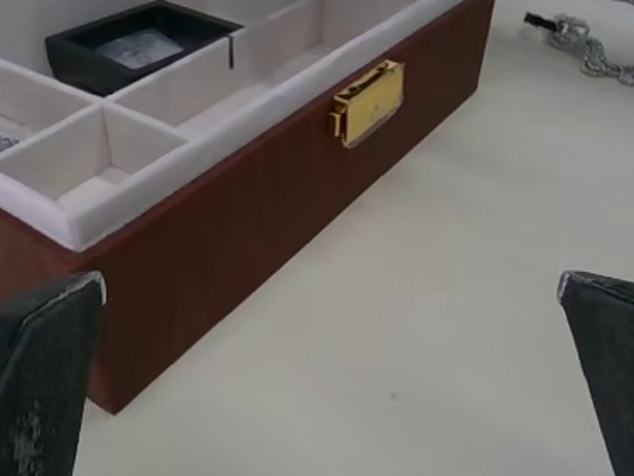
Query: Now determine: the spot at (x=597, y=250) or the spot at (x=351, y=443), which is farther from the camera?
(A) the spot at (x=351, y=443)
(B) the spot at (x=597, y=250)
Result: (B) the spot at (x=597, y=250)
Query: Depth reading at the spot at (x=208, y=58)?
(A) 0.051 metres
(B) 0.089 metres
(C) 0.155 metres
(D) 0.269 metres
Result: (D) 0.269 metres
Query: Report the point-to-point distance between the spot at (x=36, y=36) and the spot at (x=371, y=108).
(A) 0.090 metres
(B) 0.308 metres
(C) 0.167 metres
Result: (C) 0.167 metres
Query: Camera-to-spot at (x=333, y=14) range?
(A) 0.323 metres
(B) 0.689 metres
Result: (A) 0.323 metres
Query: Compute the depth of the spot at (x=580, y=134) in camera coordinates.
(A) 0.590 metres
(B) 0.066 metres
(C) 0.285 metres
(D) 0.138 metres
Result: (C) 0.285 metres
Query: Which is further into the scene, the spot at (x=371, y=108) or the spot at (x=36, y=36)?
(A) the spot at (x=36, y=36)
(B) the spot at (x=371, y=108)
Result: (A) the spot at (x=36, y=36)
